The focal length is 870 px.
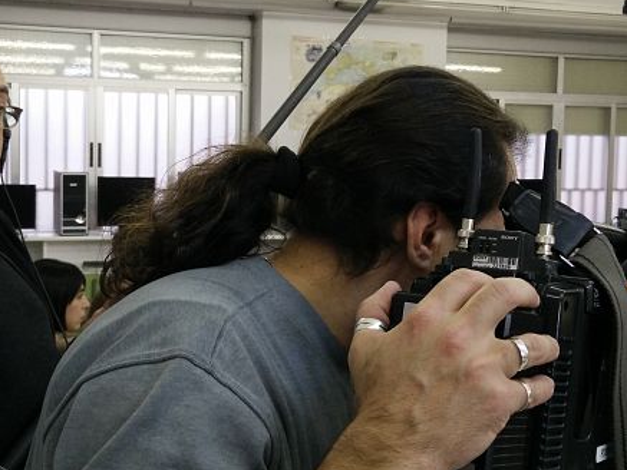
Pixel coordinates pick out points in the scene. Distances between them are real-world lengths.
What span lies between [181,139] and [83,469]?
6.77 m

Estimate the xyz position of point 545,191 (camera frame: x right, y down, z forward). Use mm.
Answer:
(235, -44, 871)

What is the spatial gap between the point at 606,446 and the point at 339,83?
6.46m

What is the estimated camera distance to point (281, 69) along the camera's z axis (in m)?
7.13

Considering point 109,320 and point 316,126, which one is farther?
point 316,126

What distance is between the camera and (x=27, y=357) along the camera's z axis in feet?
5.01

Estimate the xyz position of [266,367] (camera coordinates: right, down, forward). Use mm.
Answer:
(-43, 120, 792)

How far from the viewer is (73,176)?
649cm

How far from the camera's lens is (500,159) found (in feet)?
3.15

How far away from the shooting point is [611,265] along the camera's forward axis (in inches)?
38.3

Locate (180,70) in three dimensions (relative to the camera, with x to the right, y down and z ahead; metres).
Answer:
(-1.11, -1.37, 7.20)

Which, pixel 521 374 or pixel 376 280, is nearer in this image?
pixel 521 374

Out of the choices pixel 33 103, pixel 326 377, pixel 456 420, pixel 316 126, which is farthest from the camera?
pixel 33 103

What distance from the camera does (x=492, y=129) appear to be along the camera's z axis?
0.96 meters

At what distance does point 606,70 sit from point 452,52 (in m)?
1.60

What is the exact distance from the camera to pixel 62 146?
6953mm

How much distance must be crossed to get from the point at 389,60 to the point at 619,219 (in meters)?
2.31

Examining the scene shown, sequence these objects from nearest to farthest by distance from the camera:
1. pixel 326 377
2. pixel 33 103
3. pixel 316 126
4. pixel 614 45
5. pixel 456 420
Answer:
pixel 456 420
pixel 326 377
pixel 316 126
pixel 33 103
pixel 614 45

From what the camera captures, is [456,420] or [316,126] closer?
[456,420]

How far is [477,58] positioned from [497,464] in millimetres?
7553

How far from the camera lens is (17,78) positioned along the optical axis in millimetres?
6728

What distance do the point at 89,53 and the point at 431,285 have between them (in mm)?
6621

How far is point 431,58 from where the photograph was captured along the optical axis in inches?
293
